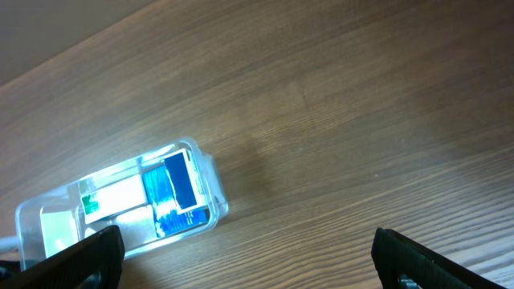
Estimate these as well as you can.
### If the end effector travels 19 inches straight along where it's pointed, does it stop short of the container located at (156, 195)?
no

### Relative to the TCP, is the container off to the right?
no

